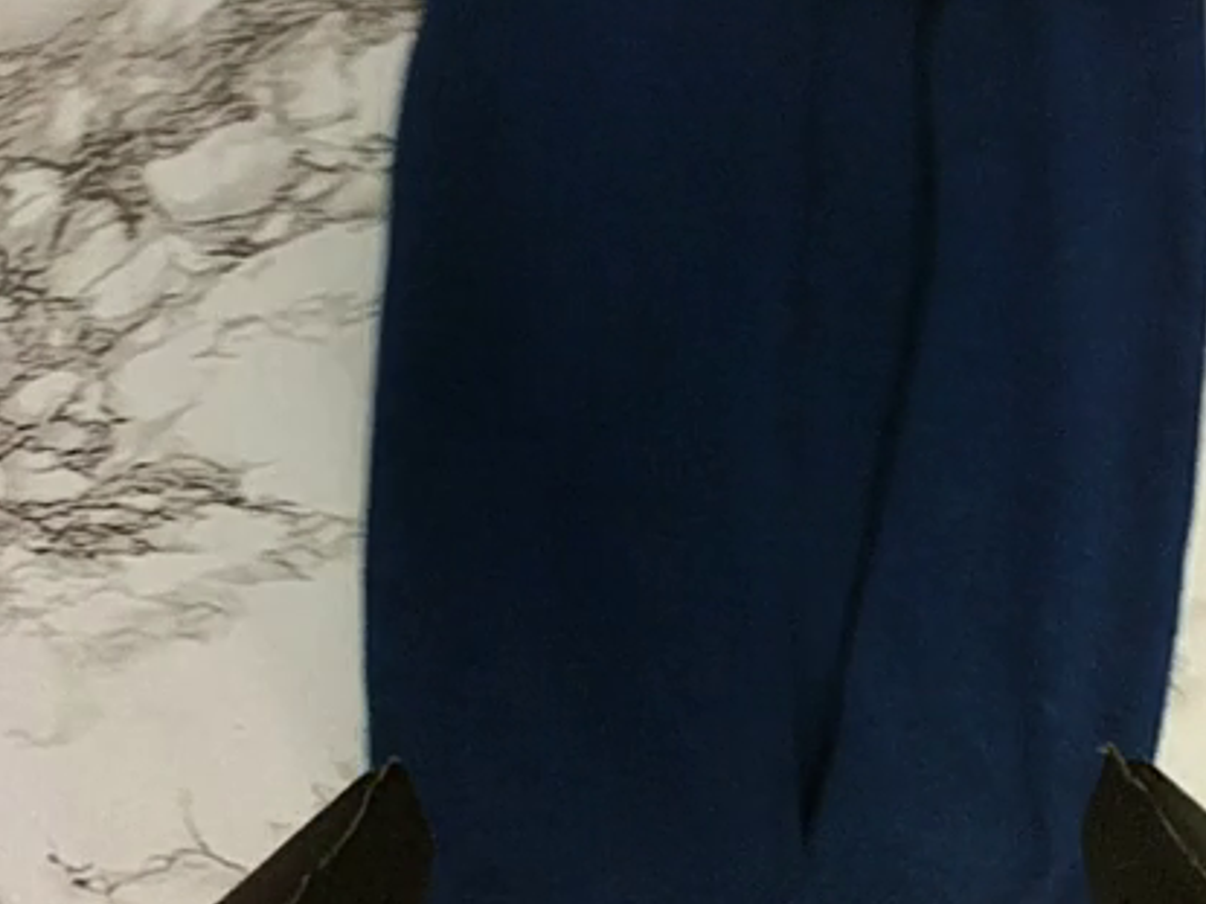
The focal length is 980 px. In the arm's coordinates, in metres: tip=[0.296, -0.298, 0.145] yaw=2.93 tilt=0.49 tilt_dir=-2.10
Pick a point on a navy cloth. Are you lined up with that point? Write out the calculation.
Navy cloth: pixel (797, 321)
Going straight down, the gripper lands at: (664, 566)
Gap right in the image ~ 0.033 m
Gap up in the image ~ 0.057 m
Image right, in the arm's axes = (cos(yaw), sin(yaw)) = (cos(2.93), sin(2.93)) = (-0.978, 0.210)
Image up, in the arm's axes = (-sin(yaw), cos(yaw)) = (-0.210, -0.978)
Move = gap right * image right + gap up * image up = 0.033 * (-0.978, 0.210) + 0.057 * (-0.210, -0.978) = (-0.044, -0.049) m
Goal = tip + move = (0.296, -0.298) + (-0.044, -0.049) = (0.252, -0.347) m
Distance to move = sqrt((-0.044)**2 + (-0.049)**2) = 0.066 m
Lined up (within 0.02 m)? 0.066 >= 0.02, so no
